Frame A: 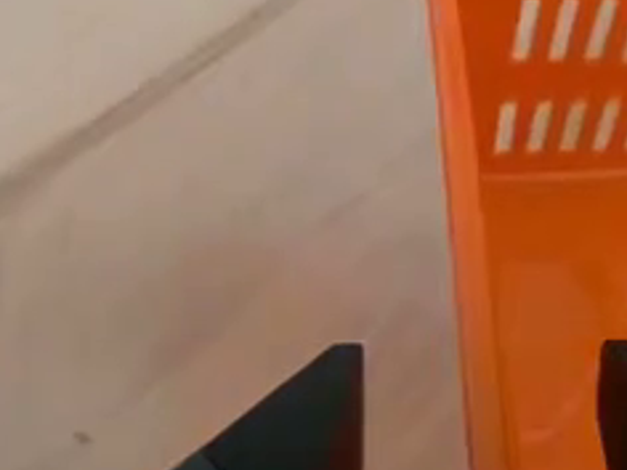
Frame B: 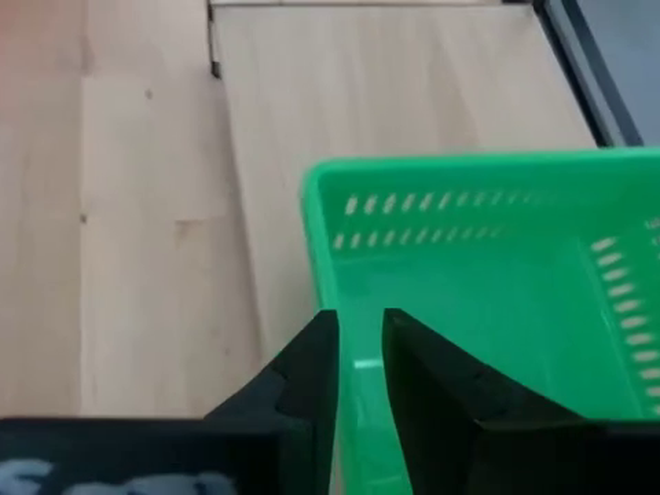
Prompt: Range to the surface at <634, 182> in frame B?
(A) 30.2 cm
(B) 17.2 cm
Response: B

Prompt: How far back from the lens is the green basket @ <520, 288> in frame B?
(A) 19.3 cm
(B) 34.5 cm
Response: A

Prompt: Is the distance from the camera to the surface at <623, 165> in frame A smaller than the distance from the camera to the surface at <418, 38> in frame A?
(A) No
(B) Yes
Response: B

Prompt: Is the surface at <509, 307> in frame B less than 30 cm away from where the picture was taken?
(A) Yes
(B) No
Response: A

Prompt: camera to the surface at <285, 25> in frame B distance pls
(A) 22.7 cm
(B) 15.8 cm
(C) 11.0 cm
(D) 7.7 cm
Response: A

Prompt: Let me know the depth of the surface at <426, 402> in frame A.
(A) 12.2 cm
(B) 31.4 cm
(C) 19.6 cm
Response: C

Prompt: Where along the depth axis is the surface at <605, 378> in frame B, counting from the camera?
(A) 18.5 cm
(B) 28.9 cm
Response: A

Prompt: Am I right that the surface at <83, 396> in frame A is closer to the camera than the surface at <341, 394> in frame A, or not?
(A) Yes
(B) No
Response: B

